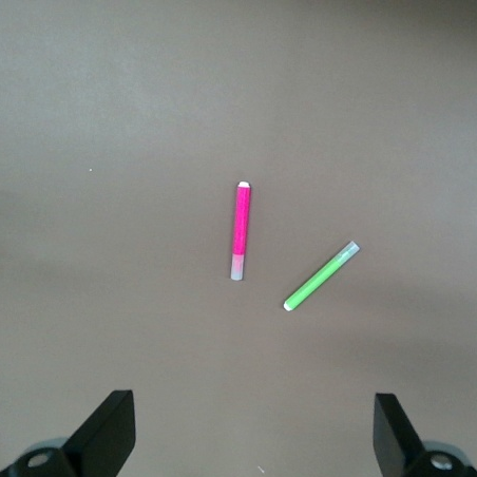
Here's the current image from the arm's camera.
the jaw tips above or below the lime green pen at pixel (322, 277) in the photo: Below.
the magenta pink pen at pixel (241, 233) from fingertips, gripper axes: Left 4.5 centimetres / up 4.3 centimetres / forward 39.0 centimetres.
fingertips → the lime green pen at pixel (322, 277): 40.1 centimetres.
